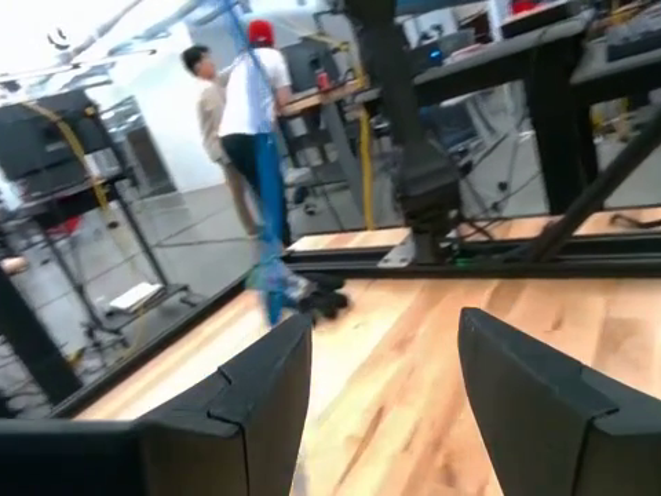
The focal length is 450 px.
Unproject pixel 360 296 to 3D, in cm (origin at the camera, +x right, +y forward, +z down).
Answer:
(4.4, 64.8, 7.1)

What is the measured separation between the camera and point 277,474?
7.1 cm

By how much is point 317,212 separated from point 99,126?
1.727 metres

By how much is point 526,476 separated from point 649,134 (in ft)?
1.458

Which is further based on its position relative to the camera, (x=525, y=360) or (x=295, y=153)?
(x=295, y=153)

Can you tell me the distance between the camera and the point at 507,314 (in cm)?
48.2

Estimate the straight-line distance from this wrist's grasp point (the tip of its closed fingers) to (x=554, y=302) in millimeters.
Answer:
433

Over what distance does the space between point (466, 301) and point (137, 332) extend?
2734mm

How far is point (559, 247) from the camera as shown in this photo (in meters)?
0.496

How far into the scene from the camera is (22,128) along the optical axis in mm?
2441

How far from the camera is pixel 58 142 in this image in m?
2.538

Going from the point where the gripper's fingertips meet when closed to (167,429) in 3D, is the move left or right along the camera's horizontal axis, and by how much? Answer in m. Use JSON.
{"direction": "left", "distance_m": 0.029}

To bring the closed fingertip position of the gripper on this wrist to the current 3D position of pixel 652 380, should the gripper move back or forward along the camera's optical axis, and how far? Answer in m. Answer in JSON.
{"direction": "forward", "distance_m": 0.229}

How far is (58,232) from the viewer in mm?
2797

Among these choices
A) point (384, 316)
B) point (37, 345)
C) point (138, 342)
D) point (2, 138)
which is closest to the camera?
point (384, 316)

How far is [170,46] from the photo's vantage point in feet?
17.513

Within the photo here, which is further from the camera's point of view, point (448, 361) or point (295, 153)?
point (295, 153)

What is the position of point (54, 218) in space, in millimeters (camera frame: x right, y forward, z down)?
(-1569, 2603, -168)

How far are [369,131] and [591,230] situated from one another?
644mm

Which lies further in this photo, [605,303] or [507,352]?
[605,303]

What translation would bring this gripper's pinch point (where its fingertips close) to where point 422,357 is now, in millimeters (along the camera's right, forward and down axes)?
(83, 362, 97)

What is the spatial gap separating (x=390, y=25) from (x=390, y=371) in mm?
390

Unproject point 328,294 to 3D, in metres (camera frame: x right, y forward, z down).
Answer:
(-0.002, 0.655, 0.068)

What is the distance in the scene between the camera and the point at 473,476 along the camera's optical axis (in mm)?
321

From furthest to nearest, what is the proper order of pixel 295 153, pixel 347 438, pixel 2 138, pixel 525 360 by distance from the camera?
pixel 295 153, pixel 2 138, pixel 347 438, pixel 525 360

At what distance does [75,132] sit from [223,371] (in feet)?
9.546

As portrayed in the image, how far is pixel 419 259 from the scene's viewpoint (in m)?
0.631
